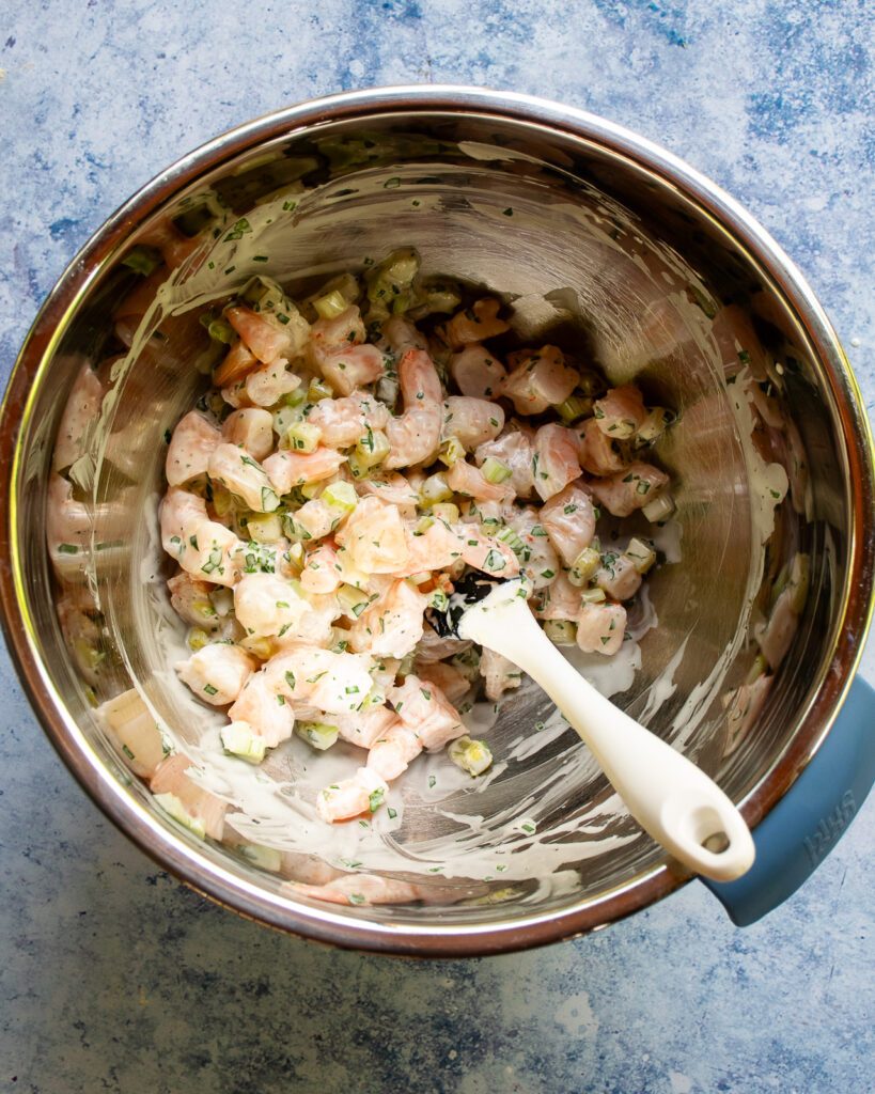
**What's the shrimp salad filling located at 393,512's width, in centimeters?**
14.6 centimetres

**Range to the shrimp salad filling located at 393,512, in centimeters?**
42.4 centimetres

